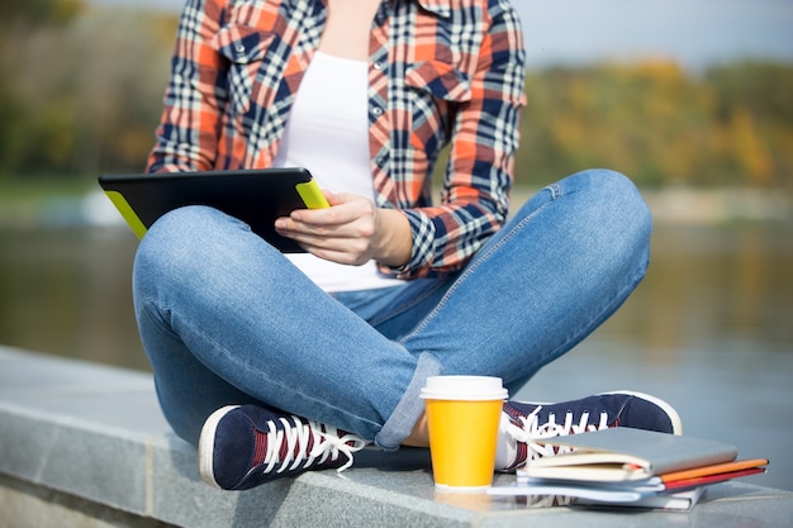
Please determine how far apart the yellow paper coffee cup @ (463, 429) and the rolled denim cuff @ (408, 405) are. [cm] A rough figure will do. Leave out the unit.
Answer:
10
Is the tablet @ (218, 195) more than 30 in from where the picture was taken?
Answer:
Yes.
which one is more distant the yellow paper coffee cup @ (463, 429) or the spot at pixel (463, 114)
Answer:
spot at pixel (463, 114)
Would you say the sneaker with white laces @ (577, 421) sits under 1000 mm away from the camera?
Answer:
No.
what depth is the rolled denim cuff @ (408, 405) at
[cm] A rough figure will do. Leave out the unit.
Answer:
186
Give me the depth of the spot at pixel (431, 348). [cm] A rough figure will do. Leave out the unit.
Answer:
188
